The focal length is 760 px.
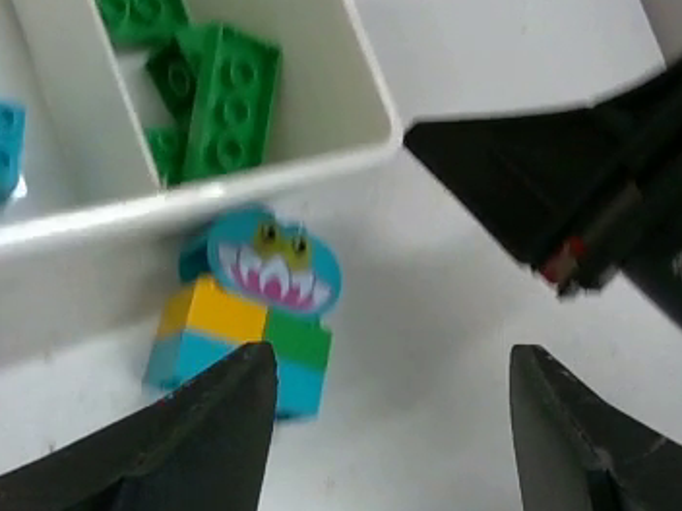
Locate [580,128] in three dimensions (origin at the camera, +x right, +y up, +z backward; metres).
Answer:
(0.090, 0.048, -0.277)

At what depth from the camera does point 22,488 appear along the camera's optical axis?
82 mm

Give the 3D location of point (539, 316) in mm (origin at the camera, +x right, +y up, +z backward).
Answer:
(120, -37, -447)

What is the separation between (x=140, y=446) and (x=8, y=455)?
207mm

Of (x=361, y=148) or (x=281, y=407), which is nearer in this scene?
(x=361, y=148)

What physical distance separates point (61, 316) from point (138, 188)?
0.217ft

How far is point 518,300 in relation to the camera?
0.44m

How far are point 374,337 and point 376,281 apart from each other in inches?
1.15

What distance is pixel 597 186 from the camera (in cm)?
26.4

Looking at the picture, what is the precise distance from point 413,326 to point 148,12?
192 millimetres

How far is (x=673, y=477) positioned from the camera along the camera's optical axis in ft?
0.25

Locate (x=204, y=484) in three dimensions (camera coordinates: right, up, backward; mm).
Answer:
(-18, -31, -104)

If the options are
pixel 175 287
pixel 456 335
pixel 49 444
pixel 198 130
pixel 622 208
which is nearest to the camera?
pixel 622 208

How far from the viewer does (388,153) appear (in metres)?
0.28

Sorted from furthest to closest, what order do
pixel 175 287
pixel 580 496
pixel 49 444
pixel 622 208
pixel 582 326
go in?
pixel 582 326 > pixel 175 287 > pixel 49 444 > pixel 622 208 > pixel 580 496

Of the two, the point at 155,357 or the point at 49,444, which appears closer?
the point at 49,444

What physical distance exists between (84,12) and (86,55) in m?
0.01

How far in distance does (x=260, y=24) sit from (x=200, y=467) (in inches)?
10.14

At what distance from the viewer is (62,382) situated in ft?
0.96

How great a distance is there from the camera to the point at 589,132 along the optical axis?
275mm

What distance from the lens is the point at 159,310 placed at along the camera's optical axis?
32.0 centimetres

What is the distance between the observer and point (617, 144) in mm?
267

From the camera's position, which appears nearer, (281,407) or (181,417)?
(181,417)
